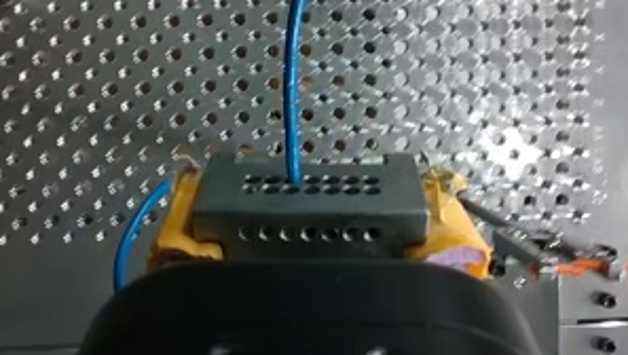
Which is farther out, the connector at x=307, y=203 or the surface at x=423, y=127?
The surface at x=423, y=127
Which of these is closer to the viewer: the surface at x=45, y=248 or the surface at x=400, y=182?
The surface at x=400, y=182
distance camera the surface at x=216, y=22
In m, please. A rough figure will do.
Approximately 0.39 metres
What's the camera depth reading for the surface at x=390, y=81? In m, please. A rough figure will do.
Approximately 0.39 metres
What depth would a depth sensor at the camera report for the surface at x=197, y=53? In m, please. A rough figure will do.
Approximately 0.39 metres
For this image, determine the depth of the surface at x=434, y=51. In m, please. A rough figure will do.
Approximately 0.40 metres
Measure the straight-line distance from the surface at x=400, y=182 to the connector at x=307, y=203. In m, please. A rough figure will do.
Approximately 0.02 metres
